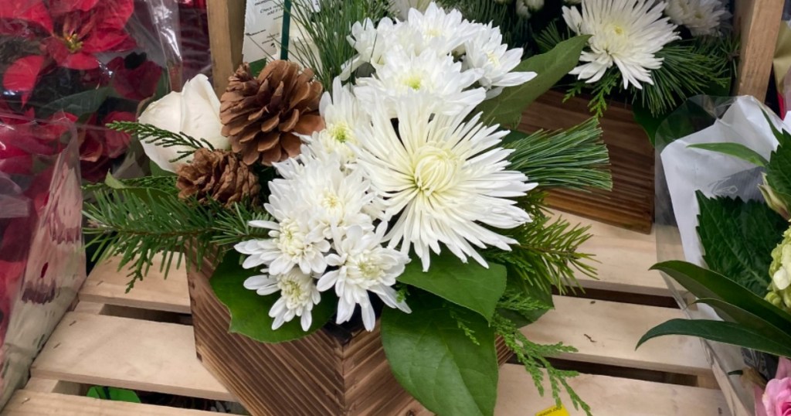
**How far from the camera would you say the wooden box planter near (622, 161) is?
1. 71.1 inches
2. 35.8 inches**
2.

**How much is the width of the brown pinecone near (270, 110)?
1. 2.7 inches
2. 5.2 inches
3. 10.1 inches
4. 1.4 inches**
1.

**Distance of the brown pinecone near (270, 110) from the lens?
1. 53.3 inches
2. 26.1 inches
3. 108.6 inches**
2.

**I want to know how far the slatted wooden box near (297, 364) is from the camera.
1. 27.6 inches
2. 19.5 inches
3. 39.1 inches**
1.

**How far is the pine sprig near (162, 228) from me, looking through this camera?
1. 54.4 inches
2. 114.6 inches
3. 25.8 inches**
3.

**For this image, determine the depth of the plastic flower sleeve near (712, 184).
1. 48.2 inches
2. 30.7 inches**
2.

